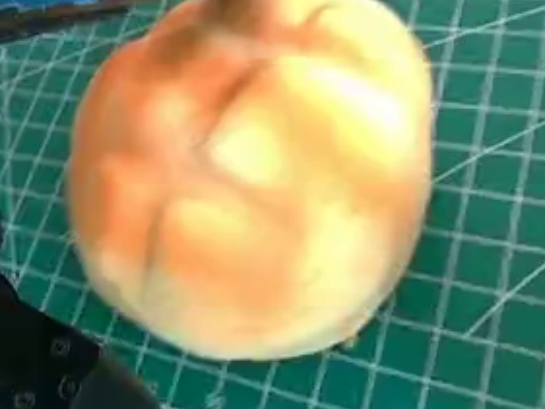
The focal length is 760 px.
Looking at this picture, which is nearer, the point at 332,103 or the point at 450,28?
the point at 332,103

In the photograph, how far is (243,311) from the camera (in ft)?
0.410

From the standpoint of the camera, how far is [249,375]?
6.38 inches

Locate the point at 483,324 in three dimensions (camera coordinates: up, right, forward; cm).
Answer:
(-2.2, 3.9, 15.4)

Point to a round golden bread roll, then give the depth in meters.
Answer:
(253, 169), 0.119 meters

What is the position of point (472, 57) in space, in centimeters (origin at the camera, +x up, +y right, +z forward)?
(3.4, 4.4, 17.8)

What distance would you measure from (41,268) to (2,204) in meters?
0.024

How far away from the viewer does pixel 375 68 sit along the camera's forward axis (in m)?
0.128

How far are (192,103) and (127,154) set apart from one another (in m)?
0.014

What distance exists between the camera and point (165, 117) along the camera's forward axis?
12.2 centimetres

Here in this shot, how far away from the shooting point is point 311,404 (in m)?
0.156

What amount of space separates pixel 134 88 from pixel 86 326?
0.073 meters

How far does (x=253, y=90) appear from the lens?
121 mm

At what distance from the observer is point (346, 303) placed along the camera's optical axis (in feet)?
0.422

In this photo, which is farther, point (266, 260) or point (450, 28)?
point (450, 28)

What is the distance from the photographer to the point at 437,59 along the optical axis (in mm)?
180

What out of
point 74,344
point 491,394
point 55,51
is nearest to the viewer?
point 74,344

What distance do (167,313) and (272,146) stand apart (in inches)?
1.27
